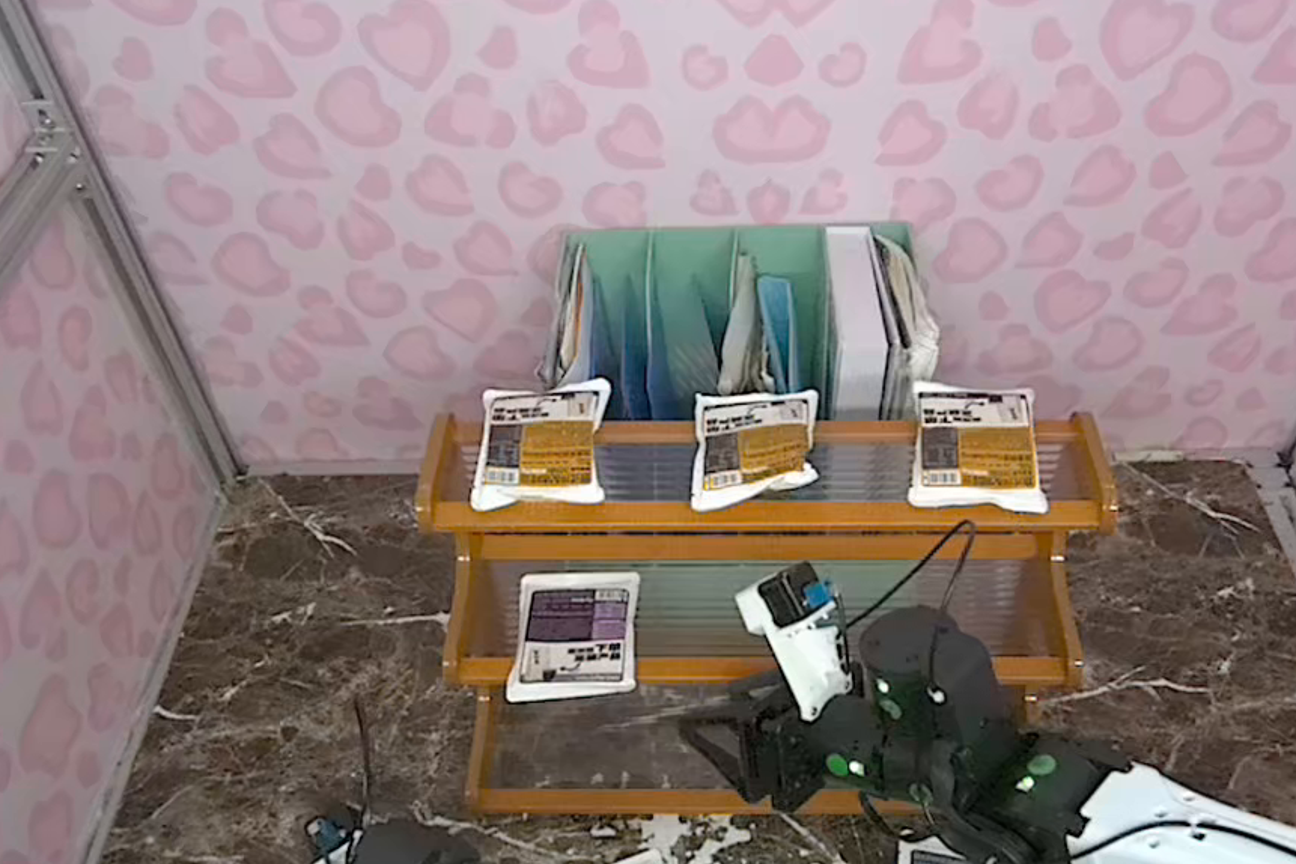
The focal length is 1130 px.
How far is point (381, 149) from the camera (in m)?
0.999
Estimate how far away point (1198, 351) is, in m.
1.173
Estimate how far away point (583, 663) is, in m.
0.869
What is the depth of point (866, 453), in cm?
104.1
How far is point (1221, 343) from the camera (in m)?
1.166
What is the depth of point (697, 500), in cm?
78.9
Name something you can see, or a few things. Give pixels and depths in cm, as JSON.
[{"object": "green file organizer", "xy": [843, 315], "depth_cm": 97.6}]
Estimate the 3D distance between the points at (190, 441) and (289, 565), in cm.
18.7
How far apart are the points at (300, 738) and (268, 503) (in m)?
0.308
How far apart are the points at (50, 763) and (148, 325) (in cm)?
41.9
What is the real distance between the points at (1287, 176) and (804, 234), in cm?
43.8
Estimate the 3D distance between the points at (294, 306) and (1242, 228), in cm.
92.2
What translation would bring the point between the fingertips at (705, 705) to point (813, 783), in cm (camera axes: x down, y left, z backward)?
4.2, -7.0, 6.4
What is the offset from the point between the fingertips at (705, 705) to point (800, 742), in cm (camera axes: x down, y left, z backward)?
1.3, -6.0, 8.5
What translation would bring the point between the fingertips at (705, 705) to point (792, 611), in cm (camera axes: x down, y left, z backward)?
-7.0, -5.4, 9.7
